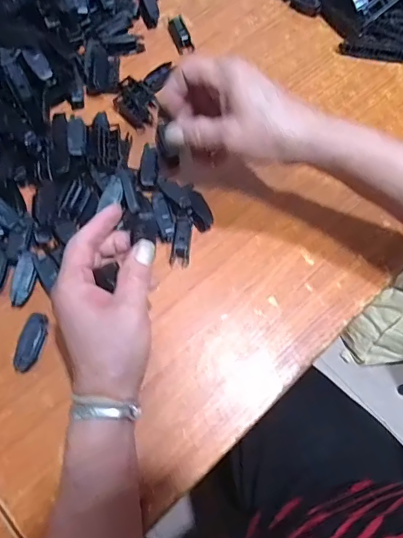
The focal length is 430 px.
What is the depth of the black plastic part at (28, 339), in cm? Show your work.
Edge pixels: (41, 313), (19, 372)
True size: about 5.5 cm
Apparent size = sqrt((41 - 19)^2 + (372 - 313)^2) = 63 px
Depth = focal length * true size / apparent size = 430 * 5.5 / 63 = 37.5 cm
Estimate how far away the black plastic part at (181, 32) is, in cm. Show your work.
Edge pixels: (174, 17), (191, 52)
True size: about 4.6 cm
Apparent size = sqrt((191 - 174)^2 + (52 - 17)^2) = 39 px
Depth = focal length * true size / apparent size = 430 * 4.6 / 39 = 50.7 cm
